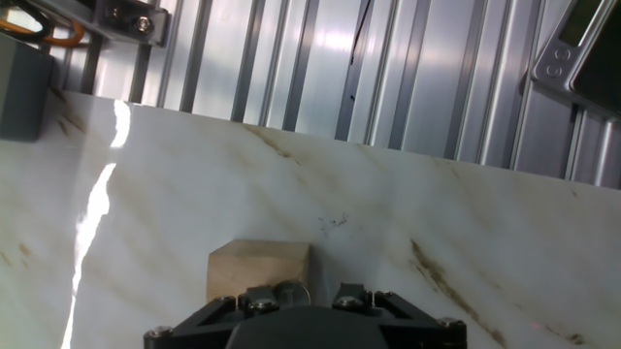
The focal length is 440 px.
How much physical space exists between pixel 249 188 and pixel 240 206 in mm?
15

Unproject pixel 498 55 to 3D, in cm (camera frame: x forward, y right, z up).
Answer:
(31.6, 13.3, 8.2)

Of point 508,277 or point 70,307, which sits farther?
point 70,307

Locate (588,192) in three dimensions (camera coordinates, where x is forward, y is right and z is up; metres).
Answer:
(0.307, 0.192, -0.015)

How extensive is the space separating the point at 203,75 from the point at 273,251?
14.6 cm

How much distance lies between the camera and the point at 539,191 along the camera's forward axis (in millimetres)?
310

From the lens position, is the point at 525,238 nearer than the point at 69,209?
Yes

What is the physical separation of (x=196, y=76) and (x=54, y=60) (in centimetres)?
11.3

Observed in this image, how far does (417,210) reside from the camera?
0.317 meters

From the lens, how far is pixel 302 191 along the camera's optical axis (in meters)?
0.324

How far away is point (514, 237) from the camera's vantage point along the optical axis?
31.1 cm

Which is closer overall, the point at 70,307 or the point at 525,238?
the point at 525,238

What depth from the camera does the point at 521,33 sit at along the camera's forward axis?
0.315m

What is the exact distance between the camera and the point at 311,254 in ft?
1.059

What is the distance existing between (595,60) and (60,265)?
41.3 cm

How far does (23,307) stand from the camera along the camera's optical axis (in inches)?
13.39

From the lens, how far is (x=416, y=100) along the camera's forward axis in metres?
0.320

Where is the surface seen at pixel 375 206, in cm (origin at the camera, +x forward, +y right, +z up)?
(31.9, 4.6, -2.7)

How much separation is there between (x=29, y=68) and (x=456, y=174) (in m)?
0.316

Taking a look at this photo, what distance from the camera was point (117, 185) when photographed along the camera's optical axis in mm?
335

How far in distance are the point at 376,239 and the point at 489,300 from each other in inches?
3.50
